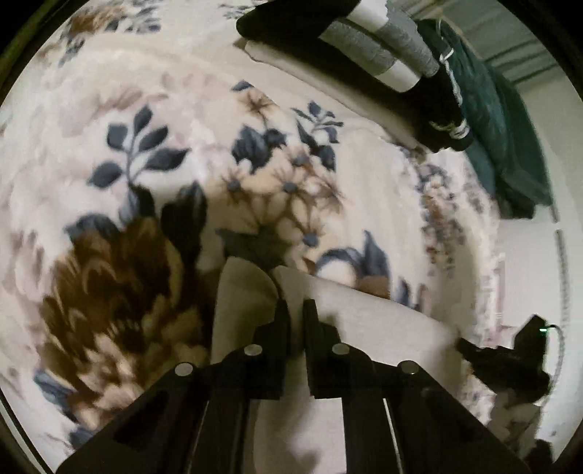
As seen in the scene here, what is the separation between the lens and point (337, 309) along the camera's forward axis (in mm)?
144

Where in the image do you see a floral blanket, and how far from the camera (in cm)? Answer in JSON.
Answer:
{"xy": [164, 120], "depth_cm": 11.7}

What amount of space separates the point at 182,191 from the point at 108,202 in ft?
0.156

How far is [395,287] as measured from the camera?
0.200 m

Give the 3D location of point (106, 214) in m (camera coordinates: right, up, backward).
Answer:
(-0.104, 0.019, -0.094)

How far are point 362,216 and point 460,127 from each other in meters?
0.169

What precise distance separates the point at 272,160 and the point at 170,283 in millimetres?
108

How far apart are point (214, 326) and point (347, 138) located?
0.662 feet

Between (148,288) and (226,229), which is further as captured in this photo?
(226,229)

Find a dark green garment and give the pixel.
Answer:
[510, 139]

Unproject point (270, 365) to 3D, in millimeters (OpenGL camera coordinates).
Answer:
(-7, -41, -72)

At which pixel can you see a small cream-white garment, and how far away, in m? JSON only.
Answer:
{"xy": [364, 321], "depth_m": 0.153}

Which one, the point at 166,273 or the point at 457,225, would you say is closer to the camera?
the point at 166,273

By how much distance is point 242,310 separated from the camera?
4.64 inches

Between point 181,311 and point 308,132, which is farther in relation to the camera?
point 308,132

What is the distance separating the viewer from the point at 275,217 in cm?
14.9

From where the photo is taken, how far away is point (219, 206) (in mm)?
131

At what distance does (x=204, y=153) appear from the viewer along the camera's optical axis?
13.0cm

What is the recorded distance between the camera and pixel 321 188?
6.79 inches

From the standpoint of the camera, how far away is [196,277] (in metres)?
0.118
